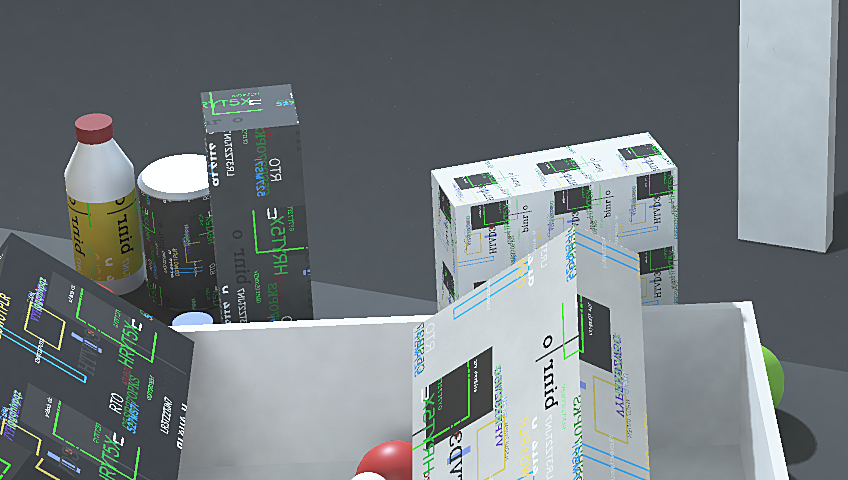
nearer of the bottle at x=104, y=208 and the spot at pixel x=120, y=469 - The spot at pixel x=120, y=469.
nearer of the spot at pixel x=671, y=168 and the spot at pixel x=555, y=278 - The spot at pixel x=555, y=278.
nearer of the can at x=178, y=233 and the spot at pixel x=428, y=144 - The can at x=178, y=233.
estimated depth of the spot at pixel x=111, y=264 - 7.9 feet.
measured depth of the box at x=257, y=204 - 7.3 feet.
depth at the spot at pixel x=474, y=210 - 6.9 feet.
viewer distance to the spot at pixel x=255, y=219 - 7.3 feet.
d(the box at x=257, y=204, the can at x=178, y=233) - 0.5 feet.
